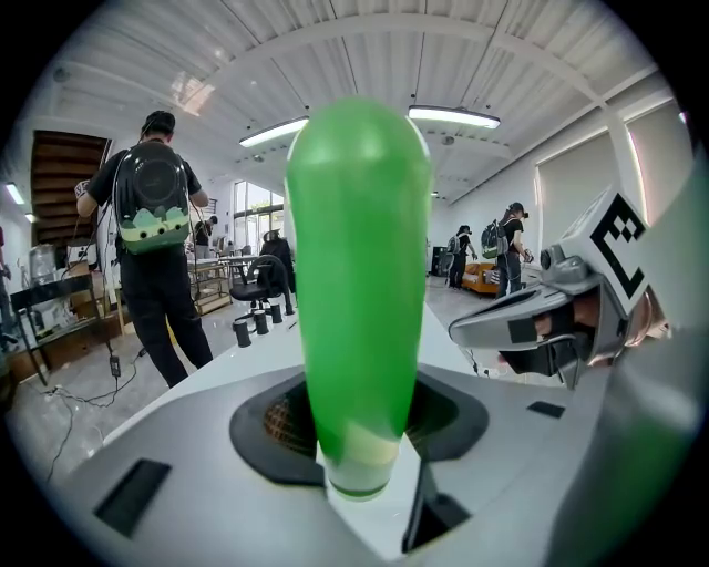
Could you tell me how far apart the bottle at (357, 277) and the spot at pixel (494, 168) really are?
(A) 66.7 ft
(B) 143.1 ft
(C) 14.5 ft
(D) 31.1 ft
C
So how far away from us is the bottle at (357, 277) in this picture, in feet?
0.2 ft
Need depth of the spot at pixel (454, 187) from the camera.
(A) 19.4 ft
(B) 29.5 ft
(C) 8.4 ft
(D) 12.8 ft
D
depth check: the spot at pixel (494, 168) vs the spot at pixel (247, 387), which is farther
(A) the spot at pixel (494, 168)
(B) the spot at pixel (247, 387)
A
If I'm looking through this camera, how far away is the spot at pixel (484, 165)?
(A) 4.0 ft
(B) 8.4 ft
(C) 37.2 ft
(D) 17.7 ft
B
ok so the spot at pixel (281, 208) and the spot at pixel (429, 343), which one is further away from the camera in this shot
(A) the spot at pixel (281, 208)
(B) the spot at pixel (429, 343)
A
I need to know if the spot at pixel (473, 213) is closer than 30 ft to the camera.
(A) No
(B) Yes
B
